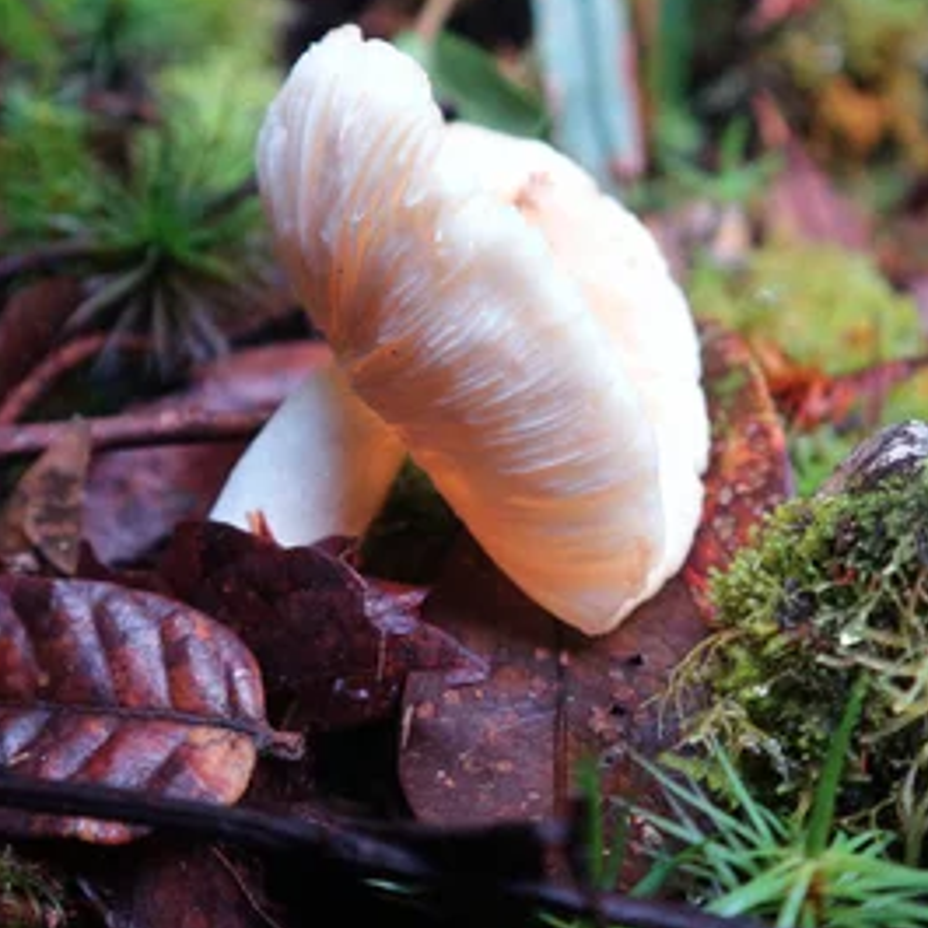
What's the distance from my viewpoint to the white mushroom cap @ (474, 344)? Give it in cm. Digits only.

15.7

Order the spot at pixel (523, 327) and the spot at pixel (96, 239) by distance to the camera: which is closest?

spot at pixel (523, 327)

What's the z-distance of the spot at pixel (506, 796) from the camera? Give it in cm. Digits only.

15.9

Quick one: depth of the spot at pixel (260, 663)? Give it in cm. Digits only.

16.7

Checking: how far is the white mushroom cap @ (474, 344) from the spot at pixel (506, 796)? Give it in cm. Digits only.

4.4

